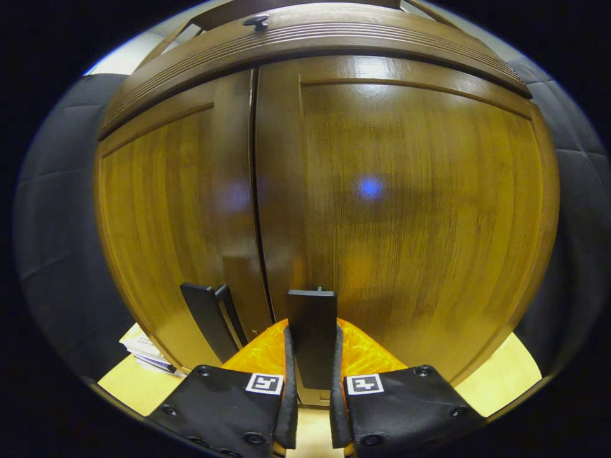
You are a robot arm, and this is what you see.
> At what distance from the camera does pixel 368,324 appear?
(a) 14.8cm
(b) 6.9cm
(a)
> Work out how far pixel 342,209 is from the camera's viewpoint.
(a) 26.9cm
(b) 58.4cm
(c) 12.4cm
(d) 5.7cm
(c)
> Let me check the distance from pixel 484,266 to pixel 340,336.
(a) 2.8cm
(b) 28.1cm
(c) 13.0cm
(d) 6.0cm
(c)
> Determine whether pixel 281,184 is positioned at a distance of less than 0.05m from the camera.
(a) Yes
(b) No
(b)
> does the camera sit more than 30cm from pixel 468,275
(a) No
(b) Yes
(a)
